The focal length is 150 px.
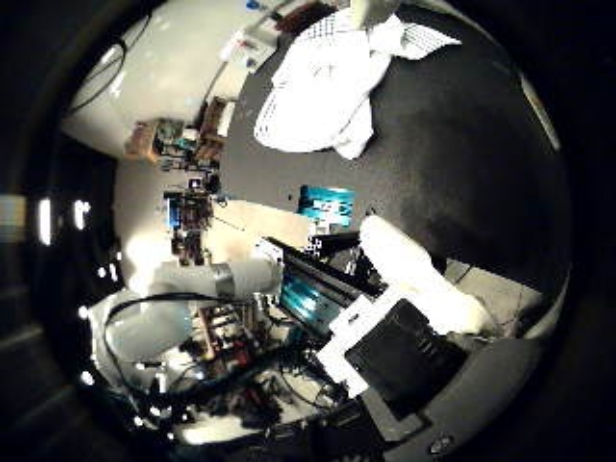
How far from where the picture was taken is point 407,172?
0.12 m

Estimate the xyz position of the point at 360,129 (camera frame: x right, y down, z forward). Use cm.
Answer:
(6.1, -10.9, 13.6)

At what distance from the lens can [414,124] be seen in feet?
0.37

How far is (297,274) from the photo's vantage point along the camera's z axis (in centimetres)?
33.0

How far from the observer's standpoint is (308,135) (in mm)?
200

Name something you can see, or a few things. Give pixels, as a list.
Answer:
- crumpled white cloth [328, 87]

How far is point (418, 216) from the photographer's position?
0.394 feet

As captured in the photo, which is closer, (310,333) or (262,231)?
(310,333)

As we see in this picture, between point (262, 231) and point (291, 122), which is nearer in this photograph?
point (291, 122)

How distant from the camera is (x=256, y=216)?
182.5 cm

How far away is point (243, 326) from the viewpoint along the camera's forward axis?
236.7 centimetres

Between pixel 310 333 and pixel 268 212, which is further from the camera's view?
pixel 268 212

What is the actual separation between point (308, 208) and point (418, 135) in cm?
17.9

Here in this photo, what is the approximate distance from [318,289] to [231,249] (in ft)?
8.48

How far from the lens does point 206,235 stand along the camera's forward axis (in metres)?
3.96

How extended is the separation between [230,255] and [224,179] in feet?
8.00

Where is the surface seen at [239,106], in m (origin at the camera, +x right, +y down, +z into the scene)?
(-0.278, -0.510, 0.460)

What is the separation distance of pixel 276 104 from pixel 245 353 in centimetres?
229.1
